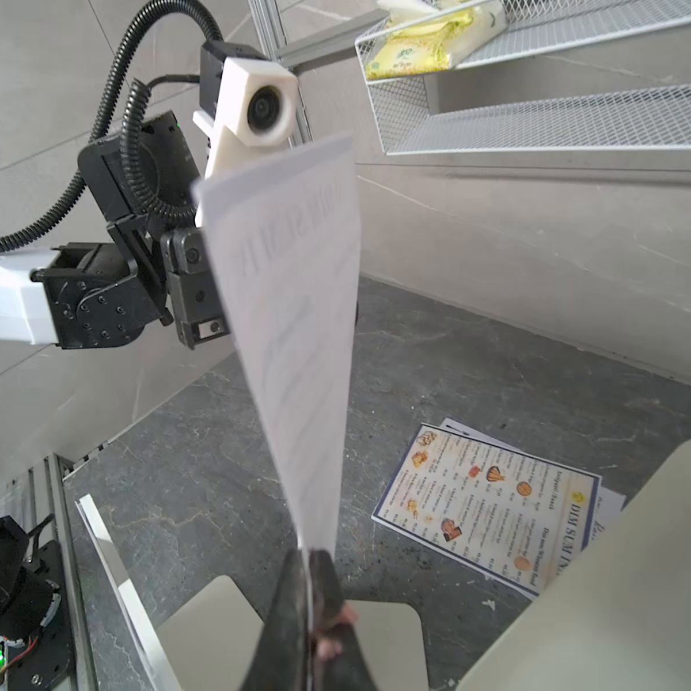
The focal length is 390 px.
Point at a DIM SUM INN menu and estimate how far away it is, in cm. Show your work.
Location: (501, 507)
Edge pixels: (464, 562), (517, 452)
Span in the image = sqrt((517 - 464)**2 + (562 - 452)**2) = 122 px
Real span ~ 14.2 cm
Distance = focal length * real span / span in the image = 390 * 14.2 / 122 = 45.4 cm
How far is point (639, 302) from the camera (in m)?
0.479
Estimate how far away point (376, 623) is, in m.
0.069
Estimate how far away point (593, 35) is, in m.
0.317
